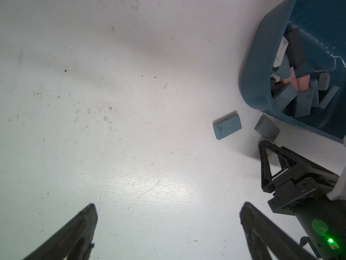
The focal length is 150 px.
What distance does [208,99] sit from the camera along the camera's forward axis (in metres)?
0.230

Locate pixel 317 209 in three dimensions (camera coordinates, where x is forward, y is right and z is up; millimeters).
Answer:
(175, 170, -88)

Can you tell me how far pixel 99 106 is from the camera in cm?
19.3

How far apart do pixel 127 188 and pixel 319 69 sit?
39.1cm

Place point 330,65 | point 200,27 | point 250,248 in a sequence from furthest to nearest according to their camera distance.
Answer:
point 330,65, point 200,27, point 250,248

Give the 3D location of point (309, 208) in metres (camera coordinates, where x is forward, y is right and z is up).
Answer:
(0.181, 0.165, -0.090)

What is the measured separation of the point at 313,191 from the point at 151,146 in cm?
20.4

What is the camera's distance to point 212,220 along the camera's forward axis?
27.9 centimetres

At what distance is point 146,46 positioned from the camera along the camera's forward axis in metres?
0.194

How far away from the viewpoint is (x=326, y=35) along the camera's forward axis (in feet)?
0.791

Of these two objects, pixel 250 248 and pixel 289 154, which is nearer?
pixel 250 248

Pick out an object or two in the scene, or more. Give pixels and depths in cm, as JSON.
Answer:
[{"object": "blue eraser", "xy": [226, 126], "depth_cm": 23.7}, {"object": "bare worktop", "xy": [121, 90], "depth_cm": 19.7}, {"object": "grey eraser", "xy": [266, 130], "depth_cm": 26.2}]

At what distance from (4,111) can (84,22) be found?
137 mm

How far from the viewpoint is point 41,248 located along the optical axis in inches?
2.43

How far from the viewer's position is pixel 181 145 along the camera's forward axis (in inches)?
9.19

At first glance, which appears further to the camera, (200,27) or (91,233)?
(200,27)

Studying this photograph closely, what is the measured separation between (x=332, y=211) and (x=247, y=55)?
8.50 inches

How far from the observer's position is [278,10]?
0.181 m
